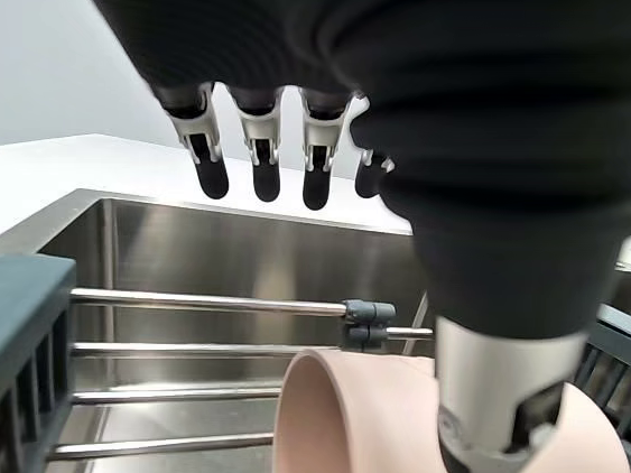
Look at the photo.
Q: How far back is the spot at pixel column 19, row 300 relative to the spot at pixel column 334, row 56, as seen by the camera? Tell me briefly.
A: Something like 41 mm.
Q: How far back is the spot at pixel column 55, row 411 relative to the spot at pixel column 479, row 342, as seen by the camera? Tell me briefly.
A: Something like 62 mm.
Q: How far back is the spot at pixel column 196, row 206 relative to the spot at pixel column 279, row 437, as seen by the camera? Tell me briefly.
A: Something like 177 mm.
Q: The spot at pixel column 113, row 275 — depth? Tell me briefly.
A: About 302 mm.
Q: What's the spatial distance between the spot at pixel column 196, row 206 and the spot at pixel column 55, row 411? Tell me briefly.
A: Estimated: 227 mm.
